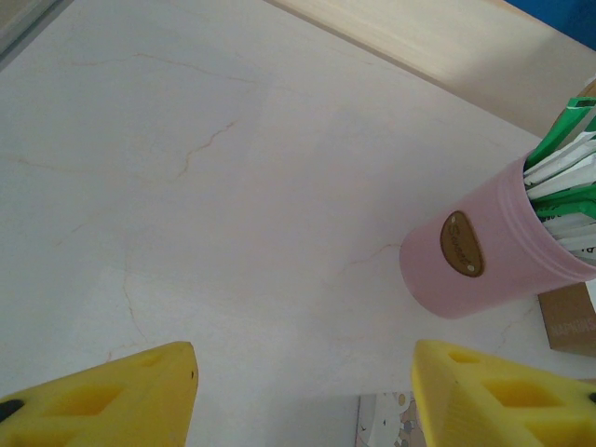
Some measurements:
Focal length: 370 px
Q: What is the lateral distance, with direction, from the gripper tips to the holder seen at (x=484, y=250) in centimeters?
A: right by 14.2 cm
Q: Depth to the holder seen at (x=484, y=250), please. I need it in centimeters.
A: 28.4 cm
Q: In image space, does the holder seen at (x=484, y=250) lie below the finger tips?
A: no
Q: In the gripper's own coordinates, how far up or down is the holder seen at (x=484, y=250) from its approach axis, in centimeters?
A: down by 7.1 cm
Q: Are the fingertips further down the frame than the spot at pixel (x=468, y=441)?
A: no
